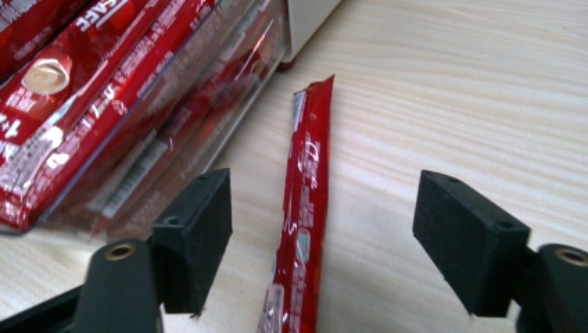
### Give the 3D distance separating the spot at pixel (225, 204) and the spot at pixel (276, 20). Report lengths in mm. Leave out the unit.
102

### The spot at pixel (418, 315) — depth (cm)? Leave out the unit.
11.9

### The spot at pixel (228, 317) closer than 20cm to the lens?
yes

